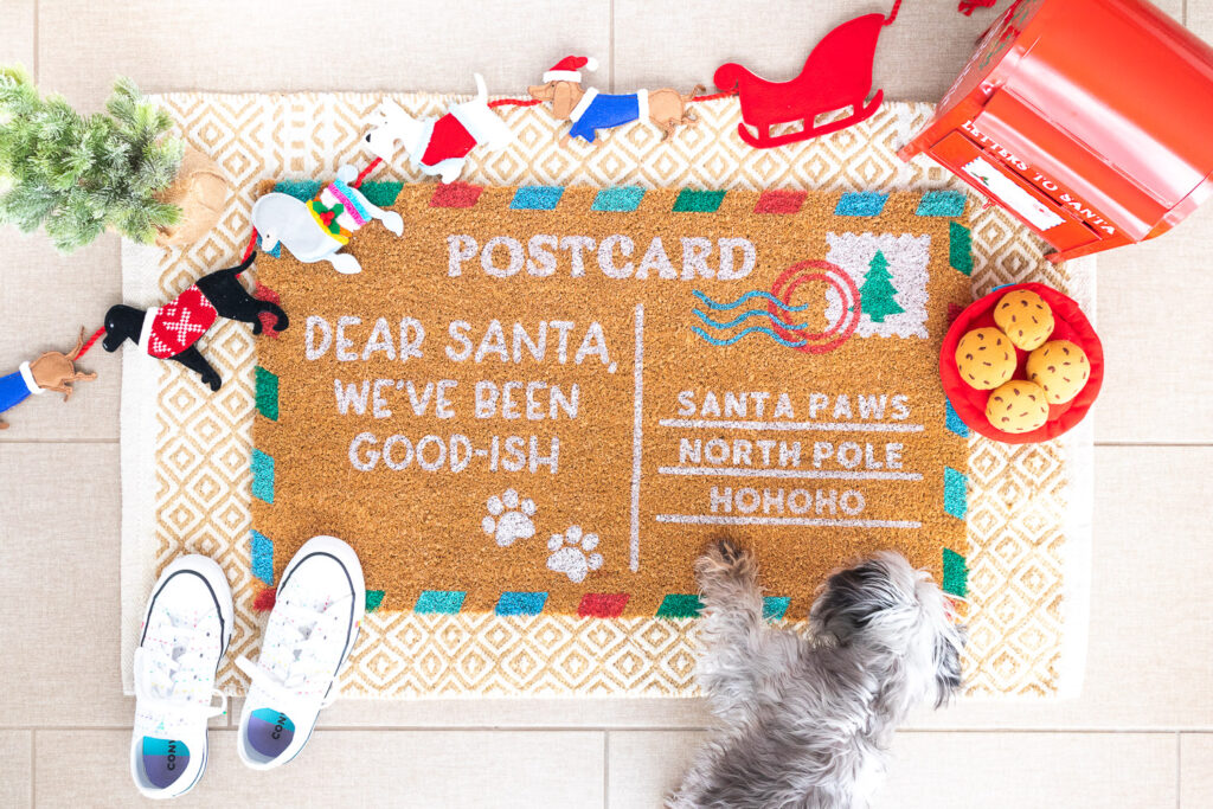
The estimated width of the white sneaker at (302, 650) is nine centimetres.
Size-wise, of the white sneaker at (302, 650) and the postcard design doormat at (616, 393), the bigger one is the postcard design doormat.
Width-wise, the red bowl comes in at seventeen centimetres.
Measured point to point, the white sneaker at (302, 650) and the postcard design doormat at (616, 393) are forty-two centimetres apart.
